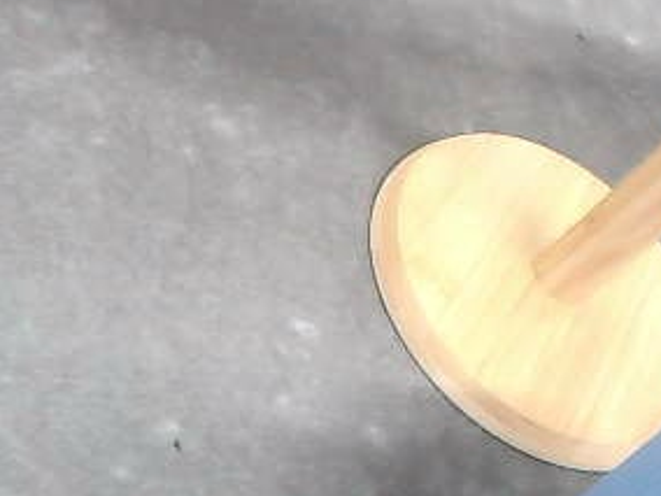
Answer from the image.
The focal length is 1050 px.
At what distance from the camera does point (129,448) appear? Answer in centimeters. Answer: Close to 30.8 centimeters.
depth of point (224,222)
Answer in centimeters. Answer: 37.8 centimeters or so.
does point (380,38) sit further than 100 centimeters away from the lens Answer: no
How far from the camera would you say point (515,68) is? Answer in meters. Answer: Roughly 0.520 meters from the viewpoint.
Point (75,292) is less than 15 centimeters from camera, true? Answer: no
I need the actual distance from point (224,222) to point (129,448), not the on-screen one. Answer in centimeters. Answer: About 10.0 centimeters, straight-line.
